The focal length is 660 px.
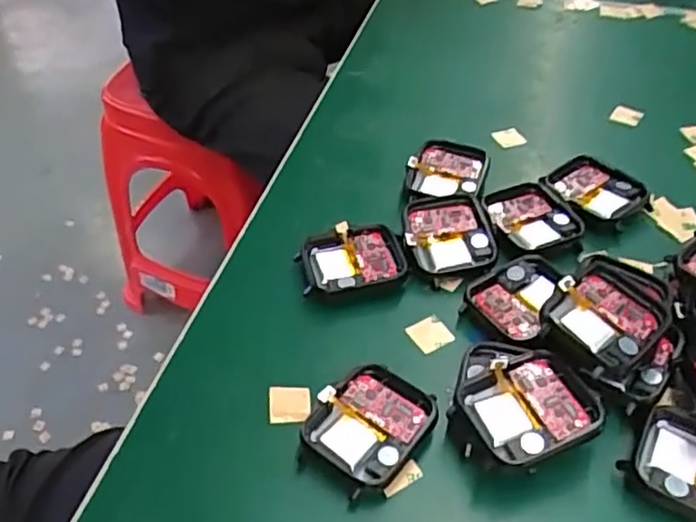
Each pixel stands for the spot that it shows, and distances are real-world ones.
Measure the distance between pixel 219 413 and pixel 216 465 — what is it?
0.02m

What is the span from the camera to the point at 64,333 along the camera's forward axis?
1175 millimetres

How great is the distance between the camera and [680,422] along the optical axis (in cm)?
23.6

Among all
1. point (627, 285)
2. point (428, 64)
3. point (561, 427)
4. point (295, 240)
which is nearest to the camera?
point (561, 427)

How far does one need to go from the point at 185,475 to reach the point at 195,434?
1.7 cm

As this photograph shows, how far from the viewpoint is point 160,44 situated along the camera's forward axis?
781 mm

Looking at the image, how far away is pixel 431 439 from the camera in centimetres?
23.8

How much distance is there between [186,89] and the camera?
0.86 metres

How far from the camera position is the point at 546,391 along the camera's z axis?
23.4 cm

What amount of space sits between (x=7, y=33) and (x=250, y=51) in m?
1.76

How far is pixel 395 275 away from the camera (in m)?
0.29

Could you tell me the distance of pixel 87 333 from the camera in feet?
3.86

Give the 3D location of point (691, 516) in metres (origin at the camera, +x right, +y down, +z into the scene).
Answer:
(0.110, 0.082, 0.214)

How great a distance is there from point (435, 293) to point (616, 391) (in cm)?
8.4

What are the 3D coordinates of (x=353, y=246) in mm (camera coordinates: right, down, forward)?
(3, -7, 300)

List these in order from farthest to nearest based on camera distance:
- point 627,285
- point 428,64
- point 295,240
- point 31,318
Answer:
1. point 31,318
2. point 428,64
3. point 295,240
4. point 627,285

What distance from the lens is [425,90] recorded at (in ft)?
1.38

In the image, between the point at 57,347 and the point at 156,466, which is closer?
the point at 156,466

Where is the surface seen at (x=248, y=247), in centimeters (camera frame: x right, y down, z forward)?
(-4.7, -0.6, 31.3)

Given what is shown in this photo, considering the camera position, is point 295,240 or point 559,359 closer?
point 559,359

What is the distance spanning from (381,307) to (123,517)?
0.13 m

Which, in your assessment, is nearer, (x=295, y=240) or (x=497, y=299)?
(x=497, y=299)

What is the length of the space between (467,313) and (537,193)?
0.272 ft
